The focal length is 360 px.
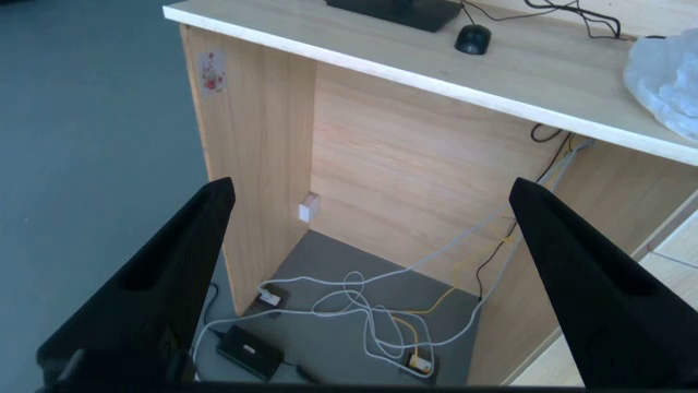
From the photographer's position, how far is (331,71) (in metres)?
0.950

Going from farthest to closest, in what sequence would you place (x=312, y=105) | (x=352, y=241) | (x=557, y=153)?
(x=352, y=241) > (x=312, y=105) > (x=557, y=153)

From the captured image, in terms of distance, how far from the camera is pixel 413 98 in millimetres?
913

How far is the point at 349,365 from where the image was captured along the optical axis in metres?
1.038

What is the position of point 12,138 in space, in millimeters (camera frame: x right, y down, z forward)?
(-1505, -284, 1568)

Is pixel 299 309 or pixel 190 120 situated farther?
pixel 190 120

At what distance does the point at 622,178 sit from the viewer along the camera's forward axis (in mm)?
600

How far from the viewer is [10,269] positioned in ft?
3.651

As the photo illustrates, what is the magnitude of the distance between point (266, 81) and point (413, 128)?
0.402 m

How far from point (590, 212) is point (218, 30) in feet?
2.353

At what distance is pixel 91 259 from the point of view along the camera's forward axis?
1166mm

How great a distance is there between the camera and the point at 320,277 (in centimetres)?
122.5

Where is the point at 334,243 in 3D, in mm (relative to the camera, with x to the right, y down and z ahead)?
(-60, 155, 1324)

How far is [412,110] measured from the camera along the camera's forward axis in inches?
36.67

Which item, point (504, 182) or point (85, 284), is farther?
point (85, 284)

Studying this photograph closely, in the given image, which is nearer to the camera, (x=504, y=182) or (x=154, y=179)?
(x=504, y=182)

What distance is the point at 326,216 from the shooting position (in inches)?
50.80

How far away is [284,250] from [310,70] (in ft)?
1.947

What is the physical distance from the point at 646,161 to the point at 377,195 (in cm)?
70.6

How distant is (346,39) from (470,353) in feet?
3.208

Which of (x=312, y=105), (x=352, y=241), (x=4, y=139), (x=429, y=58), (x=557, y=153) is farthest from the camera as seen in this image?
(x=4, y=139)

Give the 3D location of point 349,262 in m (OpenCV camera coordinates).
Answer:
(-0.004, 0.216, 1.277)

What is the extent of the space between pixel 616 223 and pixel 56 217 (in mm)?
1647
